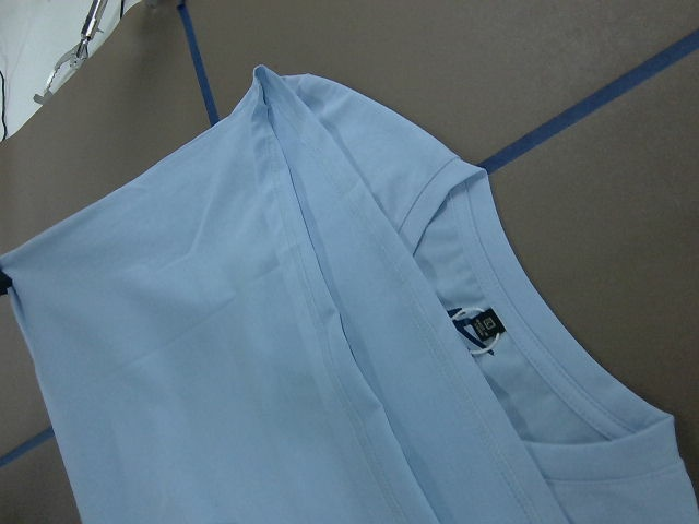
1. Can you tell how far pixel (365, 369) is from the camera?
The camera is 316 mm from pixel (365, 369).
2. From this vantage point, how far off is pixel (536, 347)?
I'd estimate 269 mm.
3. depth from camera for pixel (640, 231)
257 mm or so.
4. How much is the distance from pixel (449, 474) to pixel (496, 82)?
It comes to 236 mm.
5. depth from camera for pixel (449, 474)
Approximately 275 mm.
6. Tell me which of pixel (267, 94) and pixel (12, 78) is more distant from the lens.
The more distant is pixel (12, 78).
7. Estimate depth: pixel (496, 82).
Around 318 mm.
